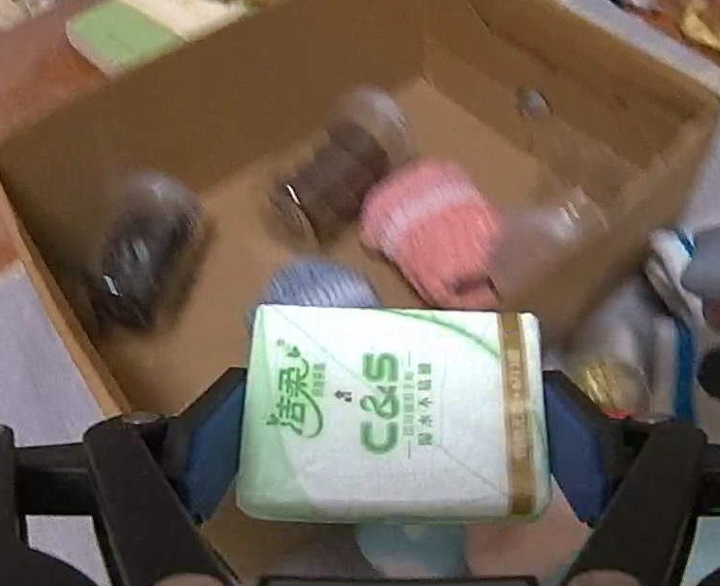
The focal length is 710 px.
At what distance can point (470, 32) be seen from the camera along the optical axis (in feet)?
1.354

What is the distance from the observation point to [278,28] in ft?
1.225

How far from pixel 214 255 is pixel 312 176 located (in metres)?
0.074

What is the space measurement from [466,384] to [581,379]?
0.166m

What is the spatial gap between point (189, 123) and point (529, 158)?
0.208 metres

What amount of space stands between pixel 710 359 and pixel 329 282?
184mm

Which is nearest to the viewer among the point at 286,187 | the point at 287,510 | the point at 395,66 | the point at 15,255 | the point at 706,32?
the point at 287,510

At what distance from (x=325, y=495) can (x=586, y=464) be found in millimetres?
50

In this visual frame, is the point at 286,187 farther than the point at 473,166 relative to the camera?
No

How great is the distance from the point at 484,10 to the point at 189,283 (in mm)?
232

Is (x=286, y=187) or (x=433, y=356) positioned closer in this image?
(x=433, y=356)

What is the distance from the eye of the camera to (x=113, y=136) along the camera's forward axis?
0.348 m

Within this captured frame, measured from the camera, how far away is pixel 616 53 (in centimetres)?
32.9

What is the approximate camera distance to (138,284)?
332mm

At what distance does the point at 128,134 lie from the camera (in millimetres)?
354

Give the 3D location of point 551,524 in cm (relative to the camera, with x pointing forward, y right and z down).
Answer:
(28.7, 8.1, 10.2)

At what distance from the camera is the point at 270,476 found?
0.439 feet

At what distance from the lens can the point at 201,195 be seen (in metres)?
0.415

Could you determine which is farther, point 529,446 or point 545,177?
point 545,177

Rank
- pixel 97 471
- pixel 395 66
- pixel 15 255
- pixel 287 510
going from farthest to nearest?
pixel 395 66 → pixel 15 255 → pixel 287 510 → pixel 97 471

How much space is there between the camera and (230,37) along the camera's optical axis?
14.09 inches

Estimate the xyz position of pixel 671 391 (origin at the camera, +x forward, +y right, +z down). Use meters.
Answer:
(0.292, 0.137, 0.046)

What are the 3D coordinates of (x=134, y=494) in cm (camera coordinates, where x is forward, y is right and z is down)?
(8.3, -2.8, 2.5)
